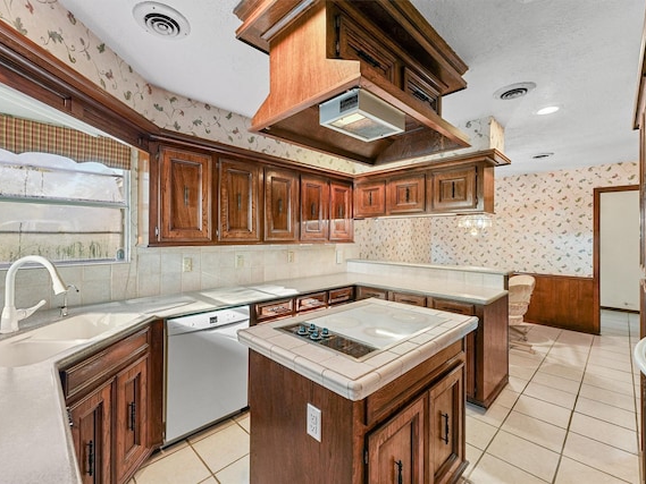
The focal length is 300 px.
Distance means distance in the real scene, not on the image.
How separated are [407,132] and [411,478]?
6.24 ft

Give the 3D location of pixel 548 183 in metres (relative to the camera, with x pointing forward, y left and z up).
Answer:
(5.25, -3.80, 1.00)

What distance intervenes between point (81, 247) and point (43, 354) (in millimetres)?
969

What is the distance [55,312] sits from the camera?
73.3 inches

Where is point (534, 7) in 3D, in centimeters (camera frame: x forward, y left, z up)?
(155, -105, 117)

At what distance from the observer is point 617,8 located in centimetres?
157

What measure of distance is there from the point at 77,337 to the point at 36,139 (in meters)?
1.24

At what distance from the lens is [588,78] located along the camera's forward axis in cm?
226

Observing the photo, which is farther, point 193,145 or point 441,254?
point 441,254

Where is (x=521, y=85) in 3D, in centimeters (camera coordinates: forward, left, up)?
(233, -149, 118)

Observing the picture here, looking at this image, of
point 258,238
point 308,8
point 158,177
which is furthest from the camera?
point 258,238

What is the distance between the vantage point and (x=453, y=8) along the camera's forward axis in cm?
155

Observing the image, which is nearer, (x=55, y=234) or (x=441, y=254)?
(x=55, y=234)

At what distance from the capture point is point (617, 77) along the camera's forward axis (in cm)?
224

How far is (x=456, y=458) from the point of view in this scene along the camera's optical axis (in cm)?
177

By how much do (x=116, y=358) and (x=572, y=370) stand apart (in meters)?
4.27

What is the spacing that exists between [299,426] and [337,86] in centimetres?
141

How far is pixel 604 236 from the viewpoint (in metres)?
5.54

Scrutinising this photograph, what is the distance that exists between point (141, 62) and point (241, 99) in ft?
2.56

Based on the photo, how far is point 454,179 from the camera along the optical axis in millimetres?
3040

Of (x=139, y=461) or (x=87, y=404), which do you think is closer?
(x=87, y=404)

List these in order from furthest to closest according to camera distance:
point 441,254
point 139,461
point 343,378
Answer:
point 441,254
point 139,461
point 343,378

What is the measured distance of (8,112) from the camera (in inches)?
65.5
